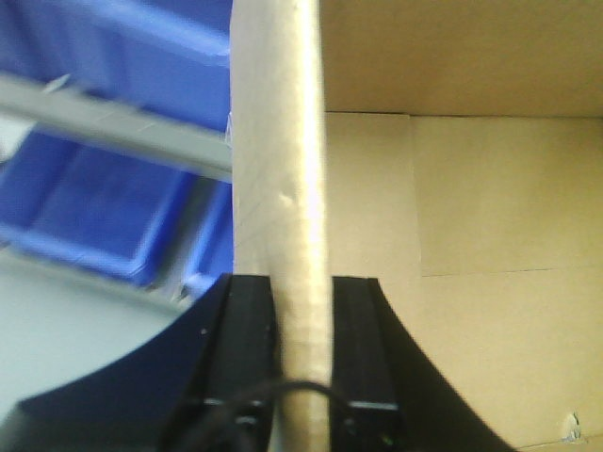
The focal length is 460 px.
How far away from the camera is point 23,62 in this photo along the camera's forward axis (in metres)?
0.583

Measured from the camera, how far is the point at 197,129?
62.6 centimetres

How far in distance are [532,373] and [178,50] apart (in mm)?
417

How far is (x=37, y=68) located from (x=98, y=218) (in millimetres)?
404

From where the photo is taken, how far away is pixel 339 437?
75 mm

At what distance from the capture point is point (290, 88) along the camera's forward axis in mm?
107

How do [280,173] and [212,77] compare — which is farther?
[212,77]

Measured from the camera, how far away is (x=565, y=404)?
32.6cm

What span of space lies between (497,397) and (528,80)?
0.214 m

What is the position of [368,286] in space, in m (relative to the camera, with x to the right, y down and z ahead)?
(0.017, 0.018, 0.102)

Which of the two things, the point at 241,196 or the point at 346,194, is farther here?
the point at 346,194

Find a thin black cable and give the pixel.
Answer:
[291, 383]

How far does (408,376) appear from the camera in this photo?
7.7cm

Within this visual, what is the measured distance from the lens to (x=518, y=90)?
12.64 inches

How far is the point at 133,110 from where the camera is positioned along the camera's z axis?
62.2 cm

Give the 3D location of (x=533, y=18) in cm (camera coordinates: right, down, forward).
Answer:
(12.3, -9.5, 23.8)

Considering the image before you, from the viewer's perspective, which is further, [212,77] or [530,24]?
[212,77]

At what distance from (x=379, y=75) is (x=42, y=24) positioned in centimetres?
39.9
